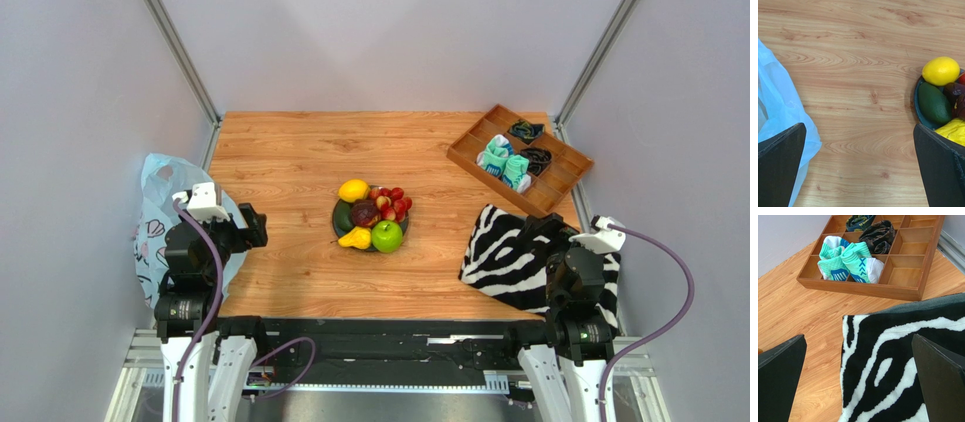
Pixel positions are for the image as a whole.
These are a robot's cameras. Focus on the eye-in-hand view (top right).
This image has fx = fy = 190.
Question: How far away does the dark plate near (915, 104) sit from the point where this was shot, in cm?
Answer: 43 cm

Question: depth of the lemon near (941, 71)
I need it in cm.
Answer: 41 cm

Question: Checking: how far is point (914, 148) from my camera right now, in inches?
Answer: 16 in

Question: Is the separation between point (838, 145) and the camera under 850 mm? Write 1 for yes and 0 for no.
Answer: 1

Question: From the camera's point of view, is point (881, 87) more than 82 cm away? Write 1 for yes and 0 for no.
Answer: 0

